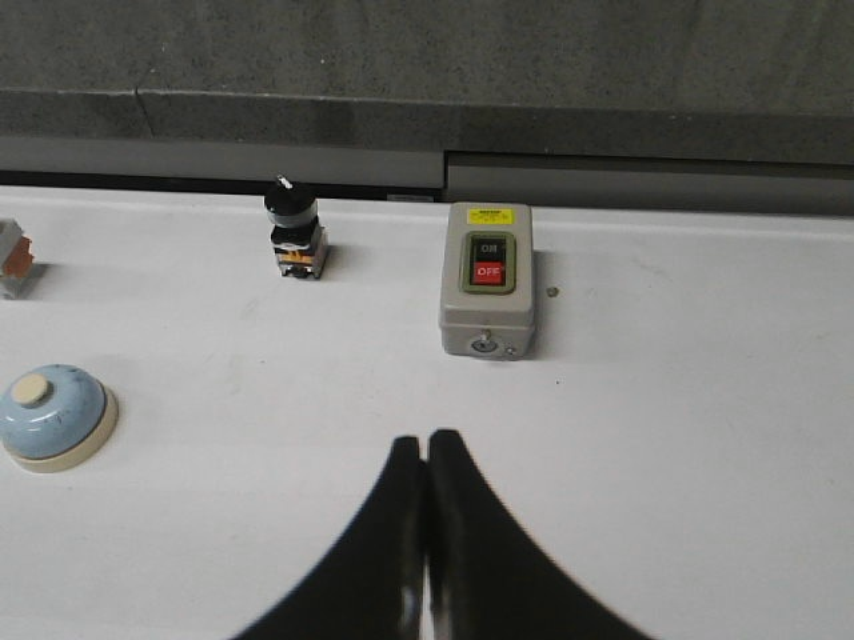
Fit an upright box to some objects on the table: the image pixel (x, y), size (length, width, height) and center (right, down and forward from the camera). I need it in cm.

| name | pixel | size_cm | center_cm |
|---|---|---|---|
| gray power switch box | [487, 311] | [9.5, 5.6, 5.3] | [4.0, -2.5, 43.8] |

